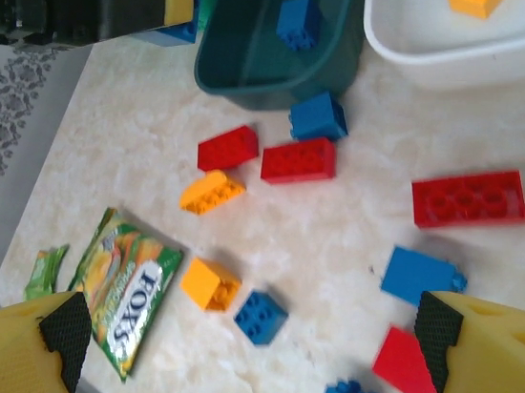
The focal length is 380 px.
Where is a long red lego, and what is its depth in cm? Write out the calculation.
Pixel: (488, 198)
Endpoints: (467, 176), (471, 225)
Apparent size = sqrt((471 - 467)**2 + (225 - 176)**2) = 49 px
Actual size ~ 3.2 cm
Distance from the camera = focal length * actual size / apparent size = 380 * 3.2 / 49 = 24.8 cm
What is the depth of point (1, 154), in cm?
66.7
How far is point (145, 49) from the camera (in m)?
0.60
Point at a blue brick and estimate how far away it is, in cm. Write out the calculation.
Pixel: (414, 272)
Endpoints: (416, 306), (433, 258)
Apparent size = sqrt((433 - 416)**2 + (306 - 258)**2) = 51 px
Actual size ~ 3.1 cm
Distance from the camera = focal length * actual size / apparent size = 380 * 3.1 / 51 = 23.1 cm
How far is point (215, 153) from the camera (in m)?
0.39
